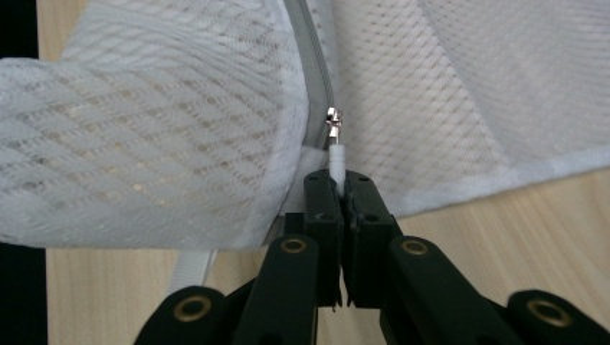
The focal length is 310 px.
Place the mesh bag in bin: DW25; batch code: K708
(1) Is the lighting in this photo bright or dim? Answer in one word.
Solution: Dim
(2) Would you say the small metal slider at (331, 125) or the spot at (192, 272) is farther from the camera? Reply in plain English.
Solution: As for the small metal slider at (331, 125) and the spot at (192, 272), the farther away is the spot at (192, 272).
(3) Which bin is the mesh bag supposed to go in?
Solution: The mesh bag should go in bin DW25.
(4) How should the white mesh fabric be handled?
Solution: Handle it gently and avoid snagging or tugging the mesh, since it could tear.
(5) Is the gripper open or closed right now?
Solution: The gripper is closed, with its two jaws pinched together.
